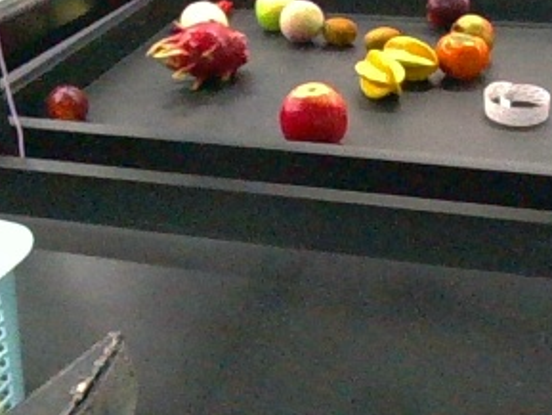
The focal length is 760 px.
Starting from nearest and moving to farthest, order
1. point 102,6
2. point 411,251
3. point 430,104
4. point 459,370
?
point 459,370 → point 411,251 → point 430,104 → point 102,6

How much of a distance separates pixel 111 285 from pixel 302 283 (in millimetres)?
205

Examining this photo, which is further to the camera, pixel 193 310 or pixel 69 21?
pixel 69 21

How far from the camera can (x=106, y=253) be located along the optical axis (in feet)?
2.94

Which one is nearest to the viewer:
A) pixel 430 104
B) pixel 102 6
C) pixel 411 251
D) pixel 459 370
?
pixel 459 370

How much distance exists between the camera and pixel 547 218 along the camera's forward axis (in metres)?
0.76

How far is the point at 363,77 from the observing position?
3.957 ft

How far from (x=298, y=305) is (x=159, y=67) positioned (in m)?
0.74

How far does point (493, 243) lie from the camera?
0.78m

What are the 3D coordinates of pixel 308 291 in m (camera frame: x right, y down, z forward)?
(0.035, 0.087, 0.801)

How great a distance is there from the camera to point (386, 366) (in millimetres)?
701

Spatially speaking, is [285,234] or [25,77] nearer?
[285,234]

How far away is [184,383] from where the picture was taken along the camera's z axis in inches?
27.99

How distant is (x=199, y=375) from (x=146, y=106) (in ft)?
2.13

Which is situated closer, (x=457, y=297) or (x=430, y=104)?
(x=457, y=297)

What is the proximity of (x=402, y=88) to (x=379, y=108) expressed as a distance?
79 millimetres

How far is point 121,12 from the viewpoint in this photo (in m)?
1.46

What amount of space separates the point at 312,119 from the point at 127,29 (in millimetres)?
559

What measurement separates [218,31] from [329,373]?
745 millimetres

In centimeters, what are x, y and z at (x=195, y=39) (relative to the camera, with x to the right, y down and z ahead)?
(-12.9, -27.6, 126.2)

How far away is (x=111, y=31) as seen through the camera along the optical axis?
1405 mm

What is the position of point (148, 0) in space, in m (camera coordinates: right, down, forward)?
(-0.246, -0.403, 1.507)

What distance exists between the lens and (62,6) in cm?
134.2
